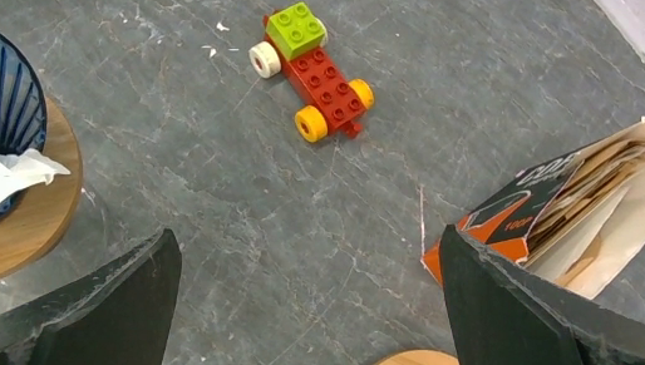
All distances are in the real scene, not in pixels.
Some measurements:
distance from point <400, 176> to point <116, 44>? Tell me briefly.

Around 24.9 cm.

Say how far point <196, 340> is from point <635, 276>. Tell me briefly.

Roughly 37.6 cm in a straight line.

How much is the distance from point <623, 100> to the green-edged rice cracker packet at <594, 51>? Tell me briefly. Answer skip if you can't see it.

skip

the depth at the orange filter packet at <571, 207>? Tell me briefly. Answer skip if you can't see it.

Roughly 34.1 cm.

